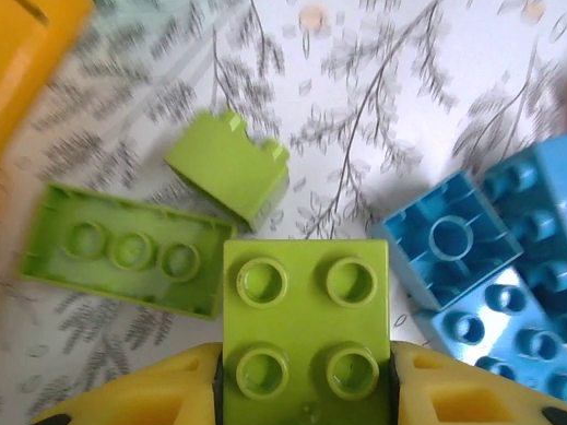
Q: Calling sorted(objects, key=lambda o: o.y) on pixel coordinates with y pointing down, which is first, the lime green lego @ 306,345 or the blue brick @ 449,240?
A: the blue brick
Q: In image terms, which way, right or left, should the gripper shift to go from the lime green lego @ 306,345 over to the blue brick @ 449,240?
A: right
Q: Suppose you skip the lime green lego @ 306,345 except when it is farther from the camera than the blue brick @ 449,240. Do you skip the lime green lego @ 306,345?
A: yes
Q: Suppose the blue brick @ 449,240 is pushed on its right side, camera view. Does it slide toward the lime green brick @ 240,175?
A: yes
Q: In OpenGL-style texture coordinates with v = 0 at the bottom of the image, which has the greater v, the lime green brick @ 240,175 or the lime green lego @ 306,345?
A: the lime green brick
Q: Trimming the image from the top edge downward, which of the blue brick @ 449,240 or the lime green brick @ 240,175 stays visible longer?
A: the blue brick
